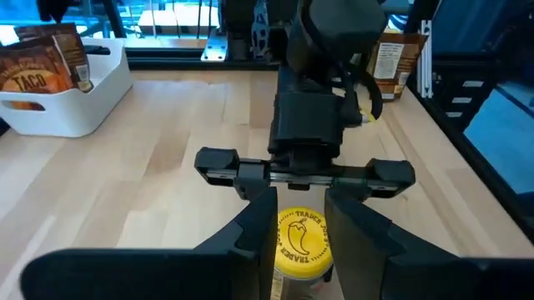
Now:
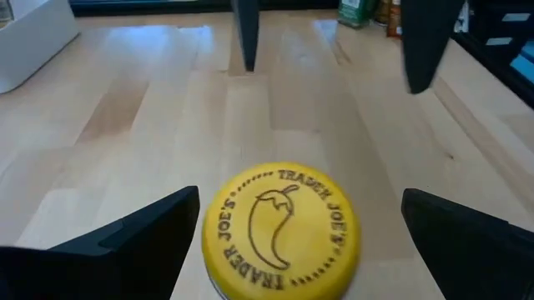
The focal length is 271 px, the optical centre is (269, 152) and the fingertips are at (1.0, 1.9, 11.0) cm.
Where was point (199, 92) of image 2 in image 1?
[228, 141]
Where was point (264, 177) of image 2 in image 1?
[290, 216]
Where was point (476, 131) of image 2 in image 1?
[427, 181]
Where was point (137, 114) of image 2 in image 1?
[184, 157]
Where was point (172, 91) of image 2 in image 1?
[208, 139]
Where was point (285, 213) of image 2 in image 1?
[302, 231]
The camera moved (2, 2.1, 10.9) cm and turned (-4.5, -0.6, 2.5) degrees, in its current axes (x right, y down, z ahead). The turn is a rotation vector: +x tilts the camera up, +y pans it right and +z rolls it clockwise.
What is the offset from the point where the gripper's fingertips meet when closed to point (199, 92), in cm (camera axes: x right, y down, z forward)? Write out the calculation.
Same point in image 1: (228, 141)
Lens distortion: small
With the camera's turn undone = (228, 141) rotated by (4.5, 0.6, -2.5) degrees = (230, 121)
Parallax in x = 230 − 199 = 31 px
Pixels from centre = 230 − 269 = -39 px
Depth = (focal length × move right − pixels from centre × move ahead) / parallax = (271 × 2 − (-39) × 10.9) / 31 = (542 − (-425.1)) / 31 = 967.1 / 31 = 31.2 cm
Right of the camera = (x − centre x) × depth / focal length = (199 − 269) × 31.2 / 271 = -8.1 cm
Down from the camera = (y − centre y) × depth / focal length = (92 − 152) × 31.2 / 271 = -6.9 cm
Offset = (right, down, depth) − fingertips = (-8.1, -6.9, 31.2) − (1.0, 1.9, 11.0) = (-9.1, -8.8, 20.2) cm
Between the fingers? no
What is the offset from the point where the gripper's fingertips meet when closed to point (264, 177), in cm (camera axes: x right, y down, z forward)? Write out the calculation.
Same point in image 1: (290, 216)
Lens distortion: small
With the camera's turn undone = (290, 216) rotated by (4.5, 0.6, -2.5) degrees = (295, 193)
Parallax in x = 295 − 264 = 31 px
Pixels from centre = 295 − 269 = 26 px
Depth = (focal length × move right − pixels from centre × move ahead) / parallax = (271 × 2 − 26 × 10.9) / 31 = (542 − 283.4) / 31 = 258.6 / 31 = 8.3 cm
Right of the camera = (x − centre x) × depth / focal length = (264 − 269) × 8.3 / 271 = -0.2 cm
Down from the camera = (y − centre y) × depth / focal length = (177 − 152) × 8.3 / 271 = 0.8 cm
Offset = (right, down, depth) − fingertips = (-0.2, 0.8, 8.3) − (1.0, 1.9, 11.0) = (-1.2, -1.1, -2.7) cm
Between the fingers? no
